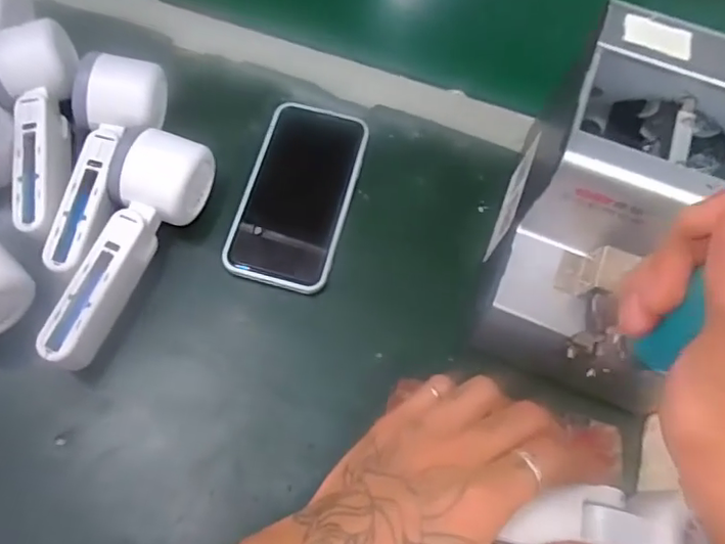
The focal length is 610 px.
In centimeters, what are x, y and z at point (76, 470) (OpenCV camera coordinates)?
(-17.1, 11.8, 35.6)

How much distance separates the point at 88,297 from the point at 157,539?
14.5 cm

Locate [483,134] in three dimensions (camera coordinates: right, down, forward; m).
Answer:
(0.090, -0.104, 0.458)

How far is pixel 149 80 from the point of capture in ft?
1.327

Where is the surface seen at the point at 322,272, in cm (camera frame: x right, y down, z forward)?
(-2.8, 0.0, 41.4)

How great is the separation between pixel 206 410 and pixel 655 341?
0.823ft

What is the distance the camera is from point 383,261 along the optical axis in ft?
1.409

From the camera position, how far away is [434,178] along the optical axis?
45.0 cm

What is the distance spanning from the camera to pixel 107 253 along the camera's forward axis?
36.2 centimetres

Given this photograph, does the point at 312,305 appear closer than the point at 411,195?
Yes

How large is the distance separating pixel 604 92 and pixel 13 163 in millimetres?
374

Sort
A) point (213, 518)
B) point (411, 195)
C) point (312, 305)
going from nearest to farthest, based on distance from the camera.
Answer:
point (213, 518) → point (312, 305) → point (411, 195)

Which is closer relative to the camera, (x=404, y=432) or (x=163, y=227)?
(x=404, y=432)

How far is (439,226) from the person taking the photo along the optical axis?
0.446 metres

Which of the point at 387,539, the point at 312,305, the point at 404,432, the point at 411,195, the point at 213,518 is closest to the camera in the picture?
the point at 387,539

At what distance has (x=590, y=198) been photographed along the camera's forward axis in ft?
1.028

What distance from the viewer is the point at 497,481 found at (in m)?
0.283

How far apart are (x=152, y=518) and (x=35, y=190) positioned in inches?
8.48

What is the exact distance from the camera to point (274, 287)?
405 mm

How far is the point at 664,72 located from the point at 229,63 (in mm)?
301

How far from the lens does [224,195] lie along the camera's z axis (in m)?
0.426

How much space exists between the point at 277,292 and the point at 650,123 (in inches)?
10.02
